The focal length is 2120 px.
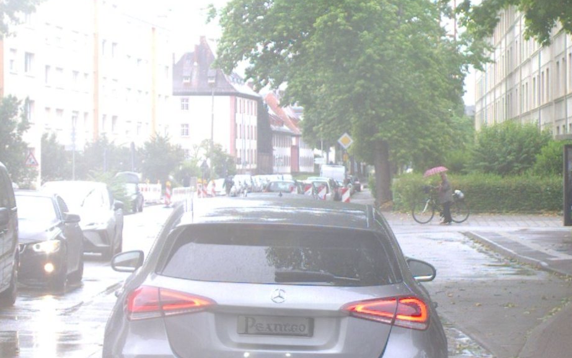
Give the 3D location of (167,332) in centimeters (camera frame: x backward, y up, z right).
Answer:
(-1023, -74, -57)

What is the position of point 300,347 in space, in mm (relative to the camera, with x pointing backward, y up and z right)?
(-10167, -800, 69)

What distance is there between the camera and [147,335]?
33.5 ft

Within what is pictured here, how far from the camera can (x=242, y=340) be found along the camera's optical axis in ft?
33.3

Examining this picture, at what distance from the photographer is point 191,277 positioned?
1017 centimetres

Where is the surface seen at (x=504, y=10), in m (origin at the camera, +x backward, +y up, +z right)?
(-49.05, 3.86, 5.05)

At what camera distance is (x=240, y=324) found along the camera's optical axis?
10.1 metres

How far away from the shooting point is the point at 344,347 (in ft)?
33.4

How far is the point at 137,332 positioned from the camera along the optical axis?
10.2 meters

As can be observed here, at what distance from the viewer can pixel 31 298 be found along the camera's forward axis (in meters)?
10.1

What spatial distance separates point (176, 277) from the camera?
33.4 feet

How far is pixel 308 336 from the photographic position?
10221 mm
